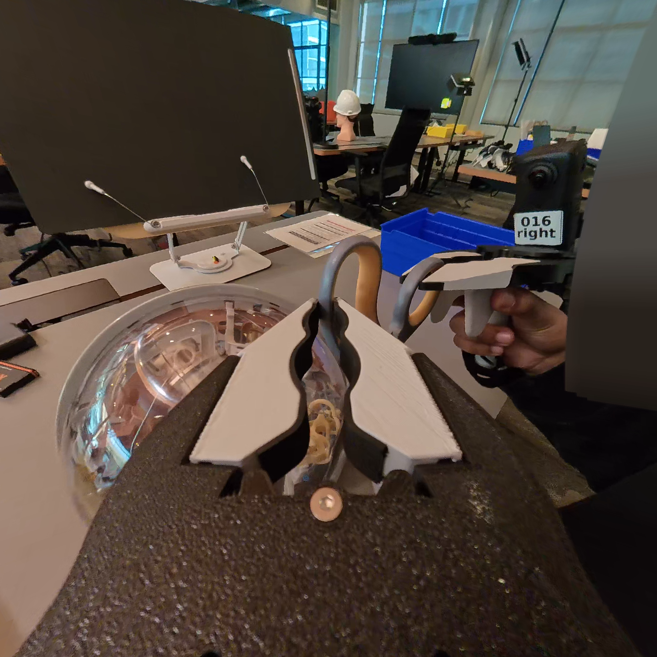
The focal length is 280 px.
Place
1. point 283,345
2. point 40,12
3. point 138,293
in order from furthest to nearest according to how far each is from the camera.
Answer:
point 138,293, point 40,12, point 283,345

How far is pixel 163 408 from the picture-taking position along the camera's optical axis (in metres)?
0.153

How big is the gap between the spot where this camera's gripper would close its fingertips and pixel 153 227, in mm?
418

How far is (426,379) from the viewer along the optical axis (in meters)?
0.085

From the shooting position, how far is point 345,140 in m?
2.668

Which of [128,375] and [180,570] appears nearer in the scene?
[180,570]

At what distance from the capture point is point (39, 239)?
224.8cm

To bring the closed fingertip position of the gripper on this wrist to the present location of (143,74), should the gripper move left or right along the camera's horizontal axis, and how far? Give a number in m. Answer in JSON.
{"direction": "left", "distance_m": 0.270}

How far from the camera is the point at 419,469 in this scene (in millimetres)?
62

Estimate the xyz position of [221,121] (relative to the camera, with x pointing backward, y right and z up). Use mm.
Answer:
(-466, -181, 350)

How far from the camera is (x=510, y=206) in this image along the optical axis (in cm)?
364.7

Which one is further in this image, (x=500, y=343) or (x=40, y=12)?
(x=40, y=12)

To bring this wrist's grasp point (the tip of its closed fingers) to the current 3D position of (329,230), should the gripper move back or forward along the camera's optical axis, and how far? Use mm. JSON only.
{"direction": "forward", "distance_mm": 684}

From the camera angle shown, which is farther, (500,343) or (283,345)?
(500,343)

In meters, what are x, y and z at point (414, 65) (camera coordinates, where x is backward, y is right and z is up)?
(-4.802, 1.505, 4.575)

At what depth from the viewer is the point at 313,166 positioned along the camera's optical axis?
1.878 feet

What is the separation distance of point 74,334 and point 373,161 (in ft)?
8.890

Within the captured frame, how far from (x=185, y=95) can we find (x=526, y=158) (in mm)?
493

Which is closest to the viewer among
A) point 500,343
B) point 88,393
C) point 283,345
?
point 283,345

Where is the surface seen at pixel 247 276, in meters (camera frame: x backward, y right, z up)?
(-0.603, -0.176, 0.113)

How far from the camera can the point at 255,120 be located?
19.47 inches

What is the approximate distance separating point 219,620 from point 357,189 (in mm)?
2642

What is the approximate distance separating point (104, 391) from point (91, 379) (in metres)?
0.012

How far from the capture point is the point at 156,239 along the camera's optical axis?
238.8 centimetres

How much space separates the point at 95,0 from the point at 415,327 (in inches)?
23.31

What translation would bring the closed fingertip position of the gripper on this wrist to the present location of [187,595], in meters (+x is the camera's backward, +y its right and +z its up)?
(0.111, -0.021, -0.054)

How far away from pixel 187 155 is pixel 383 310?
425 millimetres
